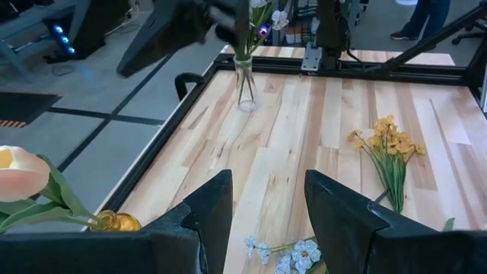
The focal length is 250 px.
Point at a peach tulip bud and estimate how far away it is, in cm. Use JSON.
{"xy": [24, 168], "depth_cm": 14.9}
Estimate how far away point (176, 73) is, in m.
2.638
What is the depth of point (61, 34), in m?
2.922
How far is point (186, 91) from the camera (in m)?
0.796
